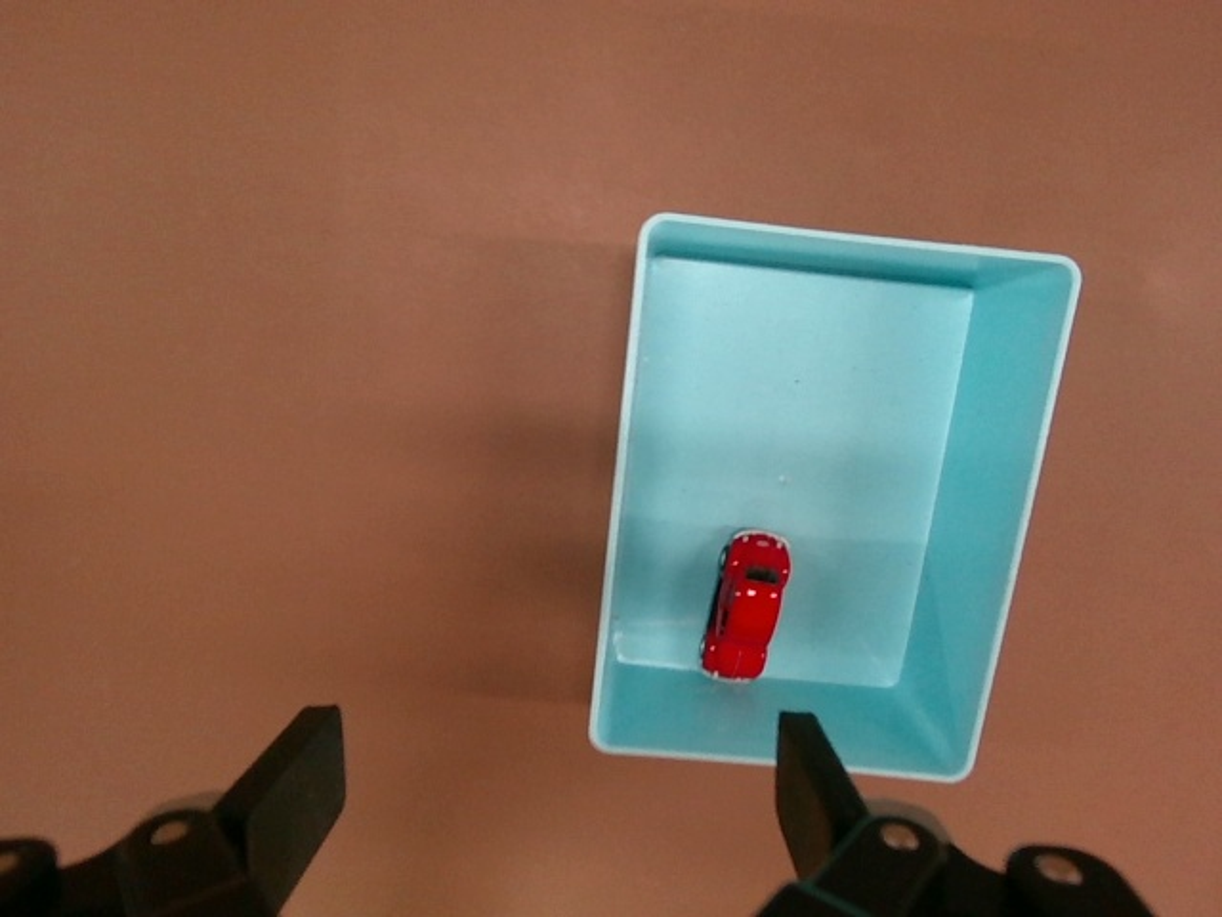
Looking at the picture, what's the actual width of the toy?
45 mm
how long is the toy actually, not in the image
106 mm
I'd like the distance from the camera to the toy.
496 mm
